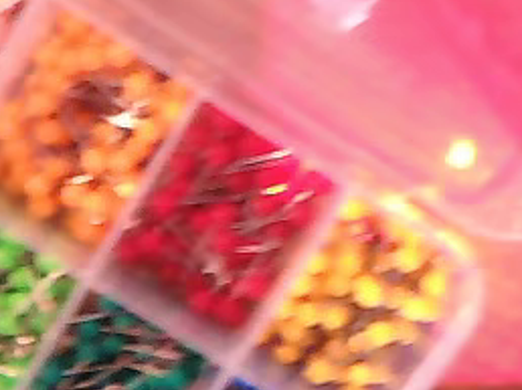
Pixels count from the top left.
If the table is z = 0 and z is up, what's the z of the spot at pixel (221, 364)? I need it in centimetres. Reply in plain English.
Its height is 1.8 cm.
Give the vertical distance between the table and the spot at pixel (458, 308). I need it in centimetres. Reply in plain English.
Its height is 1.5 cm.
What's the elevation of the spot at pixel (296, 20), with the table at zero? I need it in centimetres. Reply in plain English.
Its height is 0.0 cm.
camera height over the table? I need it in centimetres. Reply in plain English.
The camera is at 14.5 cm.
